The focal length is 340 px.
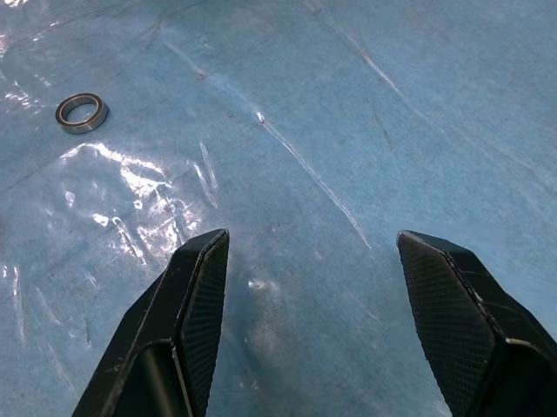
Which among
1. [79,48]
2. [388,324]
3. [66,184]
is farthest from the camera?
[79,48]

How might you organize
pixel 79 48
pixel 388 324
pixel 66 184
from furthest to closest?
pixel 79 48, pixel 66 184, pixel 388 324

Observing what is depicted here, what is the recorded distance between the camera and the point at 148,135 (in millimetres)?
145

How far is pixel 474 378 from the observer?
65 mm

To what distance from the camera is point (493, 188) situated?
138mm

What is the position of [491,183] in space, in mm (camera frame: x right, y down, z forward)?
(89, -11, 139)

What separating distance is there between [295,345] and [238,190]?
6.0cm

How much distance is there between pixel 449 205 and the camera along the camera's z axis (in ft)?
0.435

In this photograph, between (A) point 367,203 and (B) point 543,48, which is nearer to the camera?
(A) point 367,203

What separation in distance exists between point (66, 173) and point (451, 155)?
0.520 ft

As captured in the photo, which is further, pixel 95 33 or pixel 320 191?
pixel 95 33

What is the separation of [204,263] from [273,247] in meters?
0.049

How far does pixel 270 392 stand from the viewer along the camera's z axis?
0.107 meters

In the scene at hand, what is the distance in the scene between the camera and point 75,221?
13.1 centimetres

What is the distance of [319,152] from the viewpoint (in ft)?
0.464

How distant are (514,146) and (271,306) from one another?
0.126 metres

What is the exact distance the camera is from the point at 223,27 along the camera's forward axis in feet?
0.562

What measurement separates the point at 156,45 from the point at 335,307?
146mm

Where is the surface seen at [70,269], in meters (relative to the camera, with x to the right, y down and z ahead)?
(-0.073, 0.021, 0.123)

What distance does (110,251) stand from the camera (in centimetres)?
12.6

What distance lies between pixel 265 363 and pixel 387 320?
43 millimetres

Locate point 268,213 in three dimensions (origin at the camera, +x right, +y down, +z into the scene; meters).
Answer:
(-0.002, 0.001, 0.130)

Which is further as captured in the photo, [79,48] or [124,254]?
[79,48]
